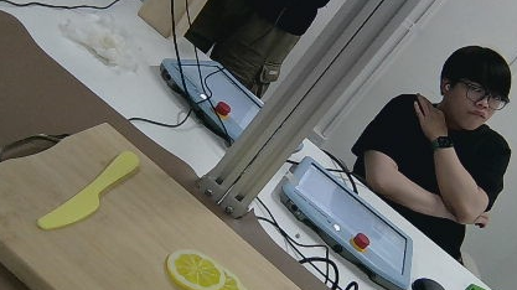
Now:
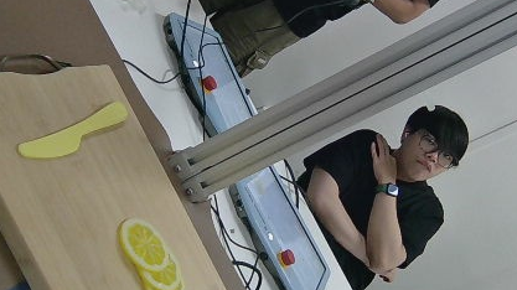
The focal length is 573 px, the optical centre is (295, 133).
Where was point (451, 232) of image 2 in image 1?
out of view
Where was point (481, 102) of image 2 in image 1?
[502, 24]
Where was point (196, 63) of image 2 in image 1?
[203, 96]
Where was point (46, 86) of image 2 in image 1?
[49, 160]
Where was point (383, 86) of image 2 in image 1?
[364, 32]
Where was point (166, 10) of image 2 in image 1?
[159, 59]
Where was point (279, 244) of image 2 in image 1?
[349, 232]
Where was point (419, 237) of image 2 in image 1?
[493, 175]
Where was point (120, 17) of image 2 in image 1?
[116, 82]
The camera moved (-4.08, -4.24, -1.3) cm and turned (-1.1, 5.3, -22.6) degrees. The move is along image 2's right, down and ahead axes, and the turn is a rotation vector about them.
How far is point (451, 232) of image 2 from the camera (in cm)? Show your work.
Match in image 1: out of view, so can't triangulate
Estimated depth ≈ 263.0 cm
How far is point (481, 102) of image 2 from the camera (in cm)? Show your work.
Match in image 1: (502, 24)
Lens distortion: small
Without the rotation = (502, 24) rotated by (1.1, -5.3, 22.6) degrees = (473, 92)
Parallax in y = 92 − 102 = -10 px
Pixels from centre = 92 − 133 = -41 px
Depth = (focal length × move down − pixels from centre × move ahead) ÷ parallax = (573 × (-4.24) − (-41) × (-1.3)) ÷ (-10) = (-2429.52 − 53.3) ÷ (-10) = -2482.82 ÷ (-10) = 248.3 cm
